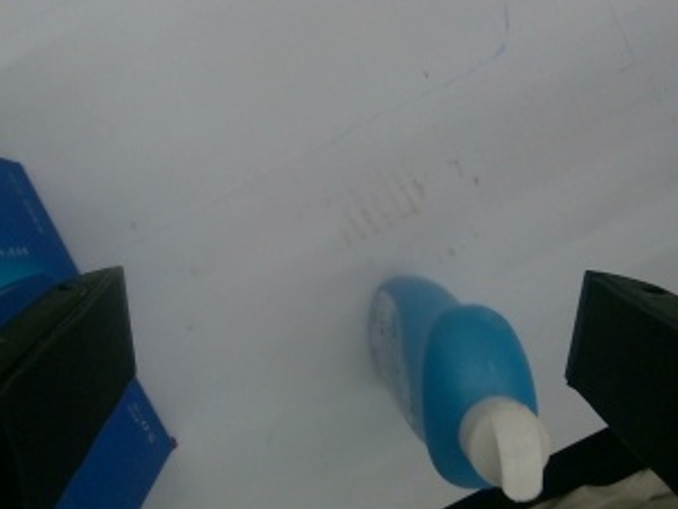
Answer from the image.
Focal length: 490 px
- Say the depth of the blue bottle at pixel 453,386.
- Depth: 9 inches.
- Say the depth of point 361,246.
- Depth: 15 inches.
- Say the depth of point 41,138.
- Depth: 13 inches.
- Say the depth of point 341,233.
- Depth: 14 inches.
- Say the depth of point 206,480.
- Depth: 14 inches.
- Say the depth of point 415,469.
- Depth: 15 inches.
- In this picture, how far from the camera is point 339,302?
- It's about 15 inches away.
